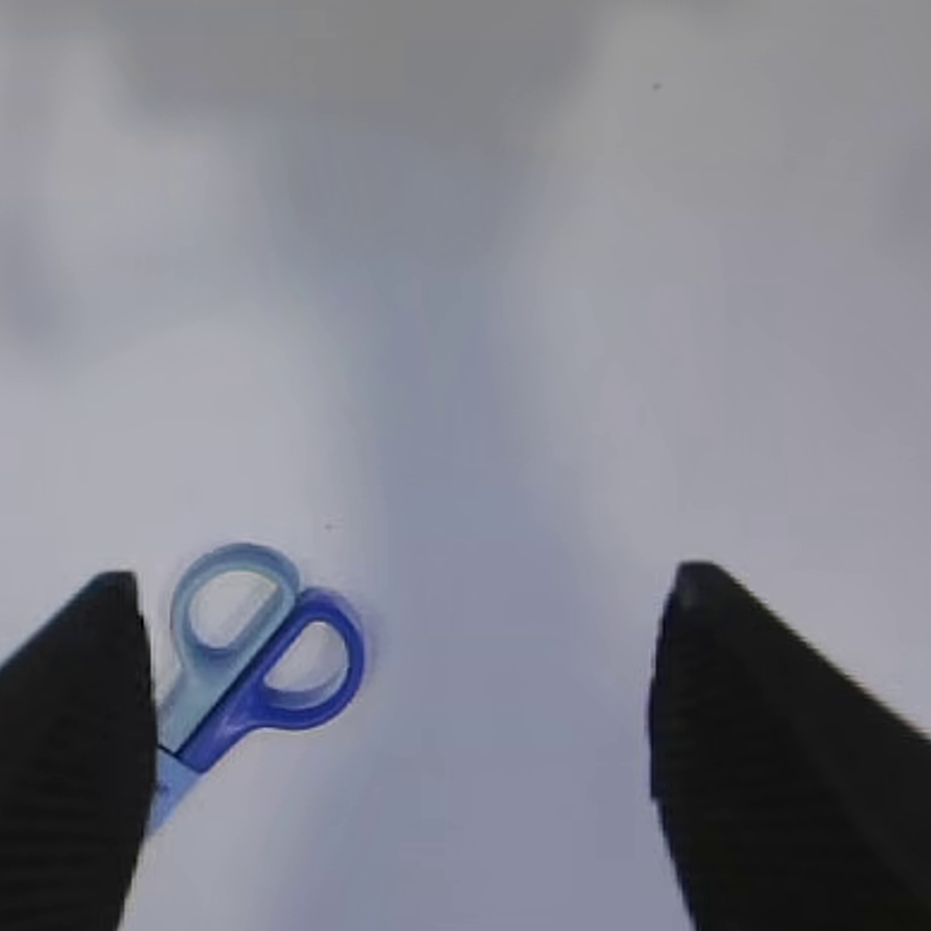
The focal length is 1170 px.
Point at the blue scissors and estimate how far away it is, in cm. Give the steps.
Position in the image: (250, 666)
Opposite edges: (173, 683), (347, 705)
Apparent span = sqrt((347 - 173)**2 + (705 - 683)**2) = 175 px
Real span ~ 4.5 cm
Distance from the camera = focal length * real span / apparent span = 1170 * 4.5 / 175 = 30.1 cm
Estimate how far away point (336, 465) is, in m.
0.302
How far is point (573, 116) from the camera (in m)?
0.295
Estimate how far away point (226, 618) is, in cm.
30.4
